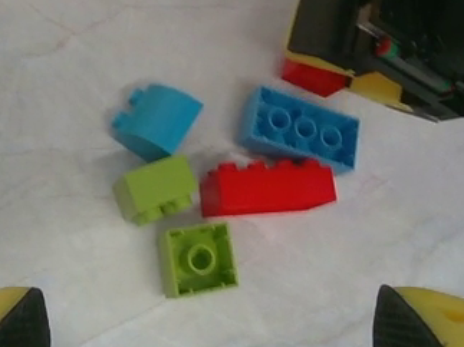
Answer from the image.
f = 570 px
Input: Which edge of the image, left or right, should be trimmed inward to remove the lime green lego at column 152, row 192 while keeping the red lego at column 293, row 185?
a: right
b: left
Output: b
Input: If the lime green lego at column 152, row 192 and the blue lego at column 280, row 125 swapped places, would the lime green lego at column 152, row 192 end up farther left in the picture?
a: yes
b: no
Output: b
